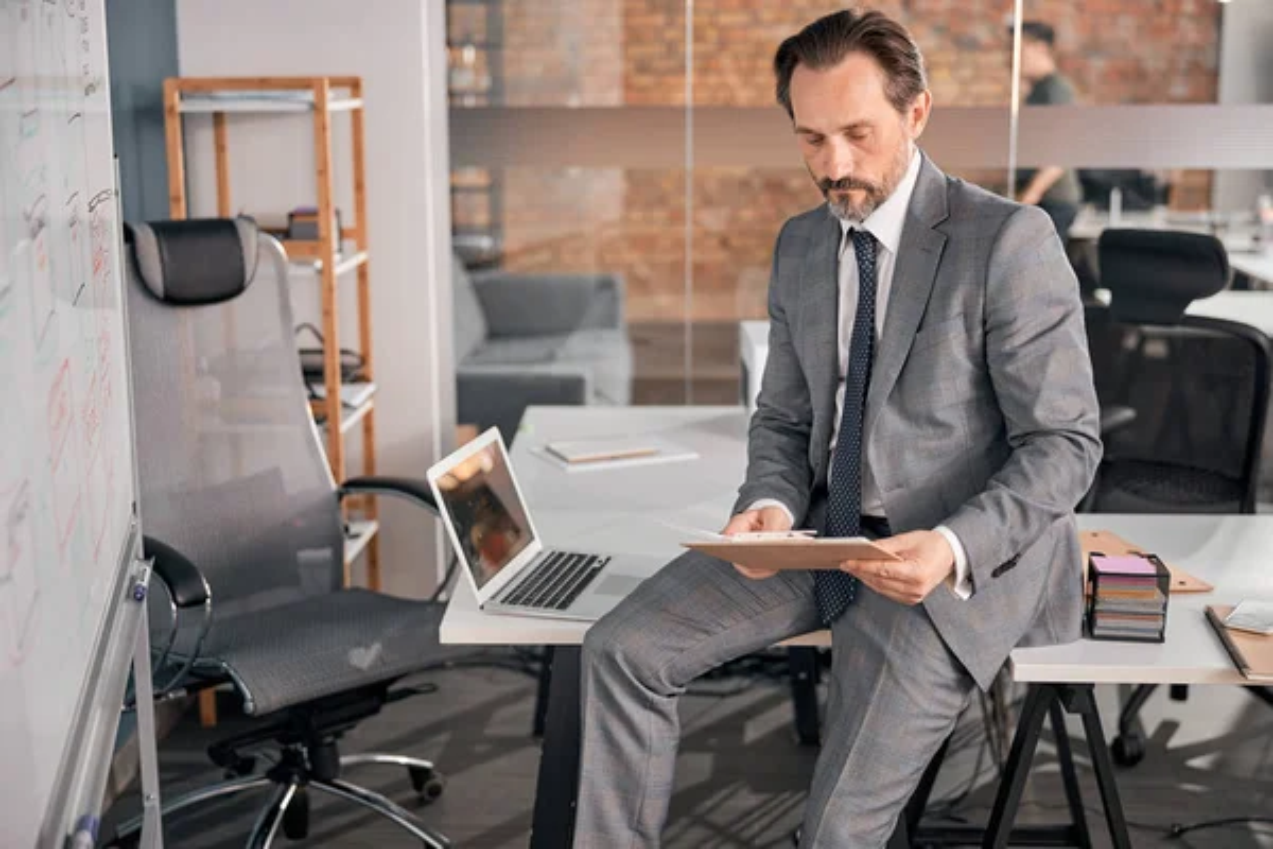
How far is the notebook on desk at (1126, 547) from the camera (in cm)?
268.9
